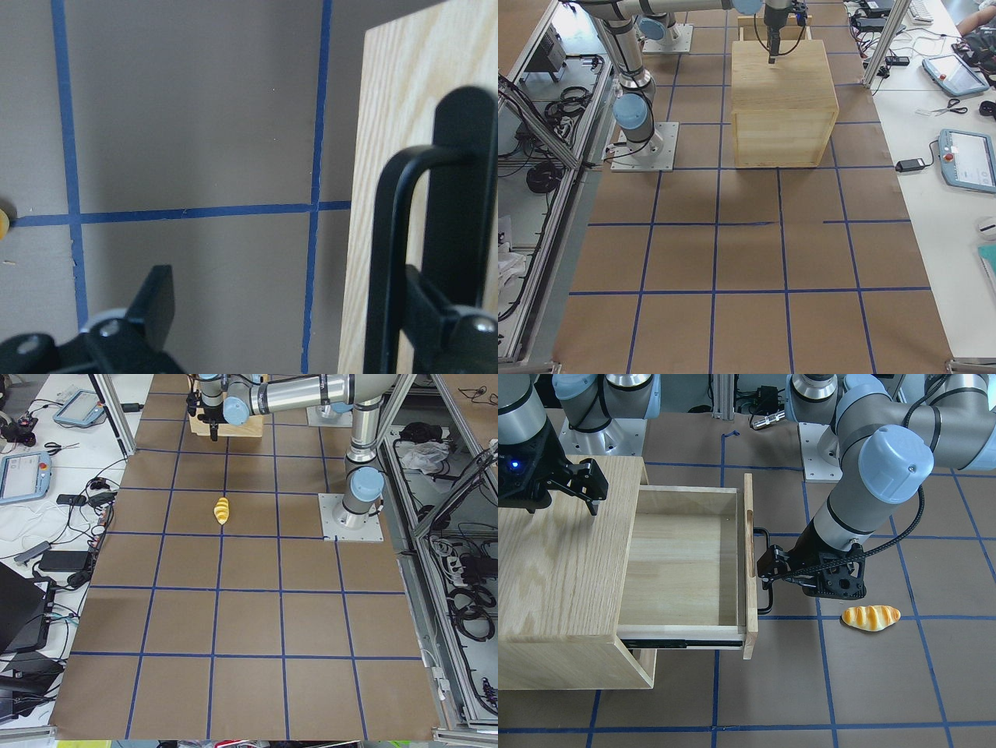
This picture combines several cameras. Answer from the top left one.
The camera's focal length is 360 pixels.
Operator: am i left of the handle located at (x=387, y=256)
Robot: yep
